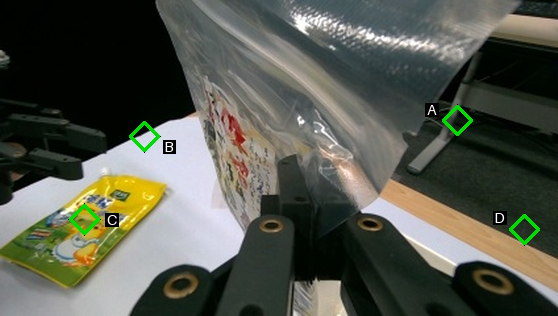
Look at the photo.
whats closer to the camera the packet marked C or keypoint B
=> packet marked C
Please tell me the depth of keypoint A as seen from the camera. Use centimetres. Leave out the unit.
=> 188.5
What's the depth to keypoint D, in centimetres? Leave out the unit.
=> 122.2
